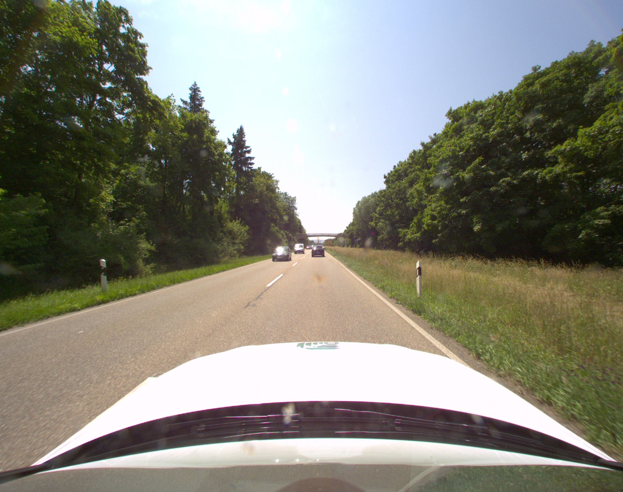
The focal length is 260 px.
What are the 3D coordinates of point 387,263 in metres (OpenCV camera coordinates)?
(4.55, 1.04, 15.45)

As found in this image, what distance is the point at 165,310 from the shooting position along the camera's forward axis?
629cm

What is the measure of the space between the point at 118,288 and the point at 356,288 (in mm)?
7549

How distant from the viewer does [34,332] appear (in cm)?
478

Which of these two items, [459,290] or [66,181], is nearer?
[459,290]

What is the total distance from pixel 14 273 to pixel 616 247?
2867cm

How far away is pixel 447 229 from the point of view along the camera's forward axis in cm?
2224

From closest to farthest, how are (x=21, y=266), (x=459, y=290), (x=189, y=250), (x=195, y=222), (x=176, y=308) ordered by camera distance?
(x=176, y=308), (x=459, y=290), (x=21, y=266), (x=189, y=250), (x=195, y=222)

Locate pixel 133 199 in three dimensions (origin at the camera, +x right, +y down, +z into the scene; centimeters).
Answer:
(-1543, -401, 2267)

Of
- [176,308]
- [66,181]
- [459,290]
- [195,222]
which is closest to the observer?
[176,308]

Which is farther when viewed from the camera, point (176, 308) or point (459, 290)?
point (459, 290)

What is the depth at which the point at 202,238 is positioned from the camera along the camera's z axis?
25.3 meters

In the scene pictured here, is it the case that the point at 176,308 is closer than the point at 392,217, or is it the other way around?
the point at 176,308

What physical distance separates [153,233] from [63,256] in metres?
7.67

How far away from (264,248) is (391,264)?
35.5 metres

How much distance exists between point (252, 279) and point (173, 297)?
4174 mm

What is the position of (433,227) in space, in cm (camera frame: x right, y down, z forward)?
(1212, -176, 2548)

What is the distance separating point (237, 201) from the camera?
1813 inches

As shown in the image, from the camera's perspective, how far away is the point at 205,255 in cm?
2348

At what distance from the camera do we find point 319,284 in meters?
10.1

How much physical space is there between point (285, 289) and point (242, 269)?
8940 millimetres

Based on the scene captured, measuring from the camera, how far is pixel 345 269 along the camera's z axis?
1652 centimetres

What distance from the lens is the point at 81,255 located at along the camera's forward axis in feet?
36.6
